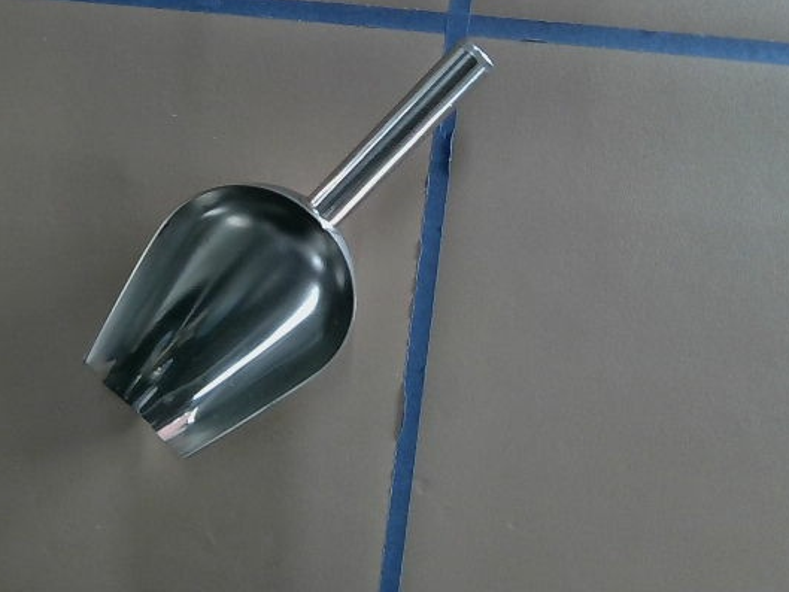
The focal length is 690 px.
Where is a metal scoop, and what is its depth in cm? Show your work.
Location: (233, 309)
Edges: (131, 406), (484, 54)
Apparent size = √((484 − 131)² + (406 − 54)²) = 499 px
Actual size ≈ 23.6 cm
Depth = focal length × actual size / apparent size = 690 × 23.6 / 499 = 32.6 cm
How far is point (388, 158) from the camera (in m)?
0.293
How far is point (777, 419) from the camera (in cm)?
33.5
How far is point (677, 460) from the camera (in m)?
0.340
